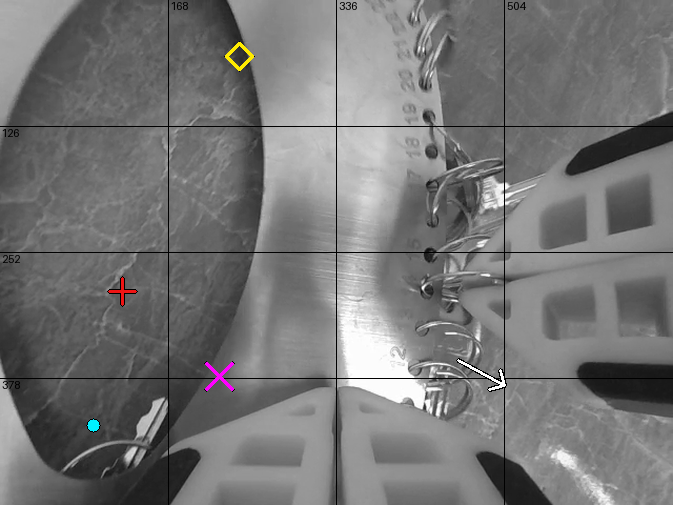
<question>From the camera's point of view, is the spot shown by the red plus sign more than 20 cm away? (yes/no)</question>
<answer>No</answer>
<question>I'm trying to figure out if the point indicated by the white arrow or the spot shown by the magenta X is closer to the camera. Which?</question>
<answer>The spot shown by the magenta X</answer>
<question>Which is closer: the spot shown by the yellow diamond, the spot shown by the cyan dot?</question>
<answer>The spot shown by the cyan dot</answer>
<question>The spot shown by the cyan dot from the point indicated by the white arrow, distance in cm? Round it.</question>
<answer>12 cm</answer>
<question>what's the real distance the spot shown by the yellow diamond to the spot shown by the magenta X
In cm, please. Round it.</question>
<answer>8 cm</answer>
